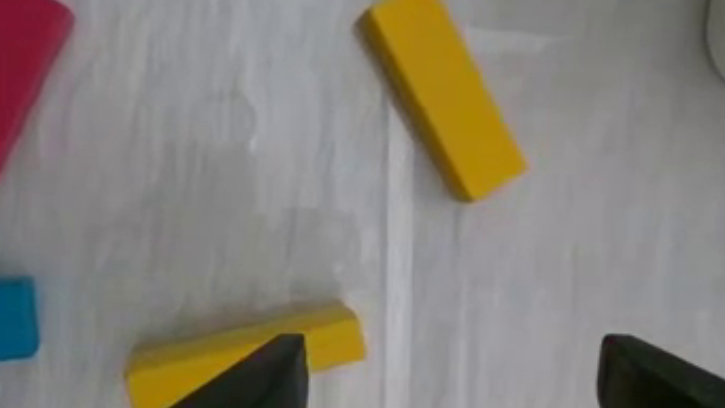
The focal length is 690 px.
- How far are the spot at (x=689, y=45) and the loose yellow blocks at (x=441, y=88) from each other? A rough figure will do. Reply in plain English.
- Taking depth into account, the spot at (x=689, y=45) and the loose yellow blocks at (x=441, y=88) are 0.11 m apart.
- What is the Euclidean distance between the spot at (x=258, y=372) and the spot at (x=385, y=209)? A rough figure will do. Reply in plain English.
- The distance from the spot at (x=258, y=372) to the spot at (x=385, y=209) is 0.17 m.
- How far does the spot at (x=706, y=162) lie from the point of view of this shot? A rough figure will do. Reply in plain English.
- The depth of the spot at (x=706, y=162) is 0.28 m.
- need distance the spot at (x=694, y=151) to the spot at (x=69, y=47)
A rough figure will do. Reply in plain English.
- Measured in 3D, the distance from the spot at (x=694, y=151) to the spot at (x=69, y=47) is 0.24 m.
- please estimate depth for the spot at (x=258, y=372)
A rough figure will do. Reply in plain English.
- The spot at (x=258, y=372) lies at roughly 0.09 m from the camera.
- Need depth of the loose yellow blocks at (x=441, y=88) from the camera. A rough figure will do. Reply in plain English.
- Along the camera's viewing axis, the loose yellow blocks at (x=441, y=88) is 0.24 m out.
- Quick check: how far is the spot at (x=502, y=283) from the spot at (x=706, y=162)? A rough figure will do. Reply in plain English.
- The Euclidean distance from the spot at (x=502, y=283) to the spot at (x=706, y=162) measures 0.10 m.
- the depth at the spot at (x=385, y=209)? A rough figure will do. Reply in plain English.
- The spot at (x=385, y=209) sits 0.25 m from the camera.
